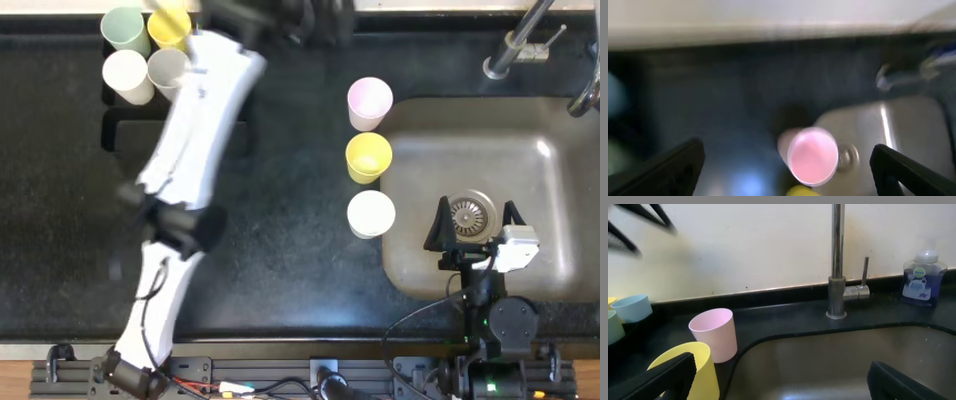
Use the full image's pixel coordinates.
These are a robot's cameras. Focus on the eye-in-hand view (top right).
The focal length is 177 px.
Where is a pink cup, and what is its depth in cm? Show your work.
Position in the image: (812, 155)
Endpoints: (788, 166), (834, 140)
Apparent size = √((834 - 788)² + (166 - 140)²) = 53 px
Physical size ≈ 7.8 cm
Depth = focal length × physical size / apparent size = 177 × 7.8 / 53 = 26.0 cm
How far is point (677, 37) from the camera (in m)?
0.234
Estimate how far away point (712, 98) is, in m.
0.272
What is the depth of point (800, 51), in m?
0.327
